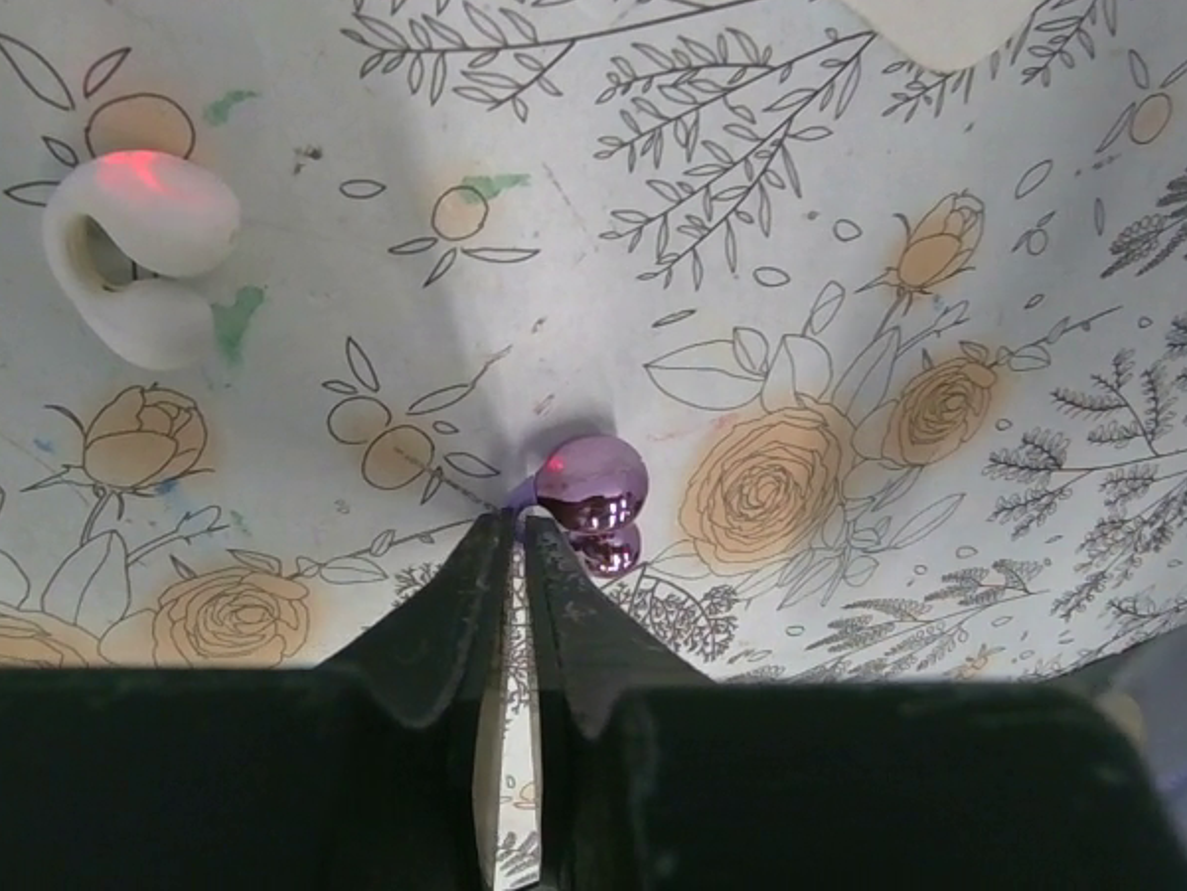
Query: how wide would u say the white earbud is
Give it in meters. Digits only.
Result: 0.021
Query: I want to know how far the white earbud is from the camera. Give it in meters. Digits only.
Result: 0.100
